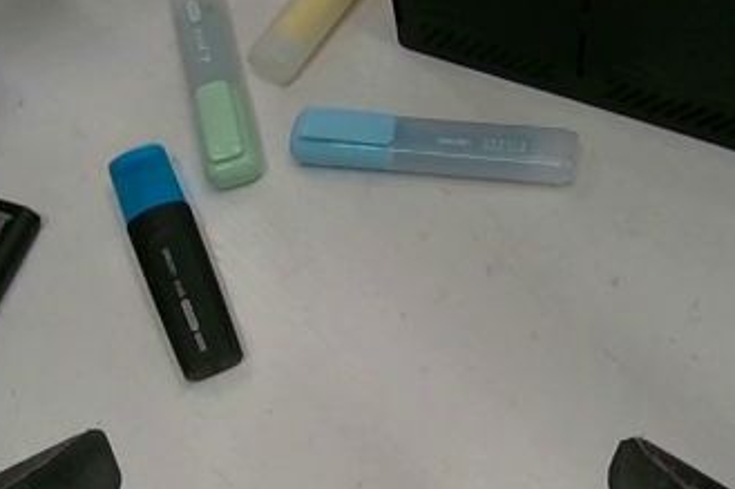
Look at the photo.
> If the camera wanted to lean toward the blue cap located at (141, 175), which way would it lean, left or right?
Left.
> Does a rightward nudge carry the blue cap located at (141, 175) toward the centre or away from the centre of the image?
Toward the centre.
